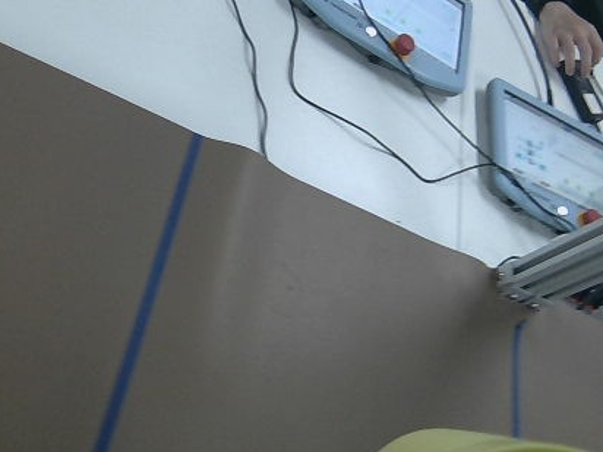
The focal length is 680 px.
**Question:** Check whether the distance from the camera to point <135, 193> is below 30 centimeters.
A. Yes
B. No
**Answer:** B

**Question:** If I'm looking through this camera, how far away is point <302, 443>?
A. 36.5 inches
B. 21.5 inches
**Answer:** B

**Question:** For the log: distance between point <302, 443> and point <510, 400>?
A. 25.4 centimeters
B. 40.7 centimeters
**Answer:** A

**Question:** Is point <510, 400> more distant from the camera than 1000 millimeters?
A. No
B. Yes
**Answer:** A

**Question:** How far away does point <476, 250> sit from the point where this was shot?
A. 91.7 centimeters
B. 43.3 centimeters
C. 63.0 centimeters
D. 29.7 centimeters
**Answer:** A

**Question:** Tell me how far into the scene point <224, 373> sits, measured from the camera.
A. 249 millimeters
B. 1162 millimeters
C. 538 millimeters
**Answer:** C

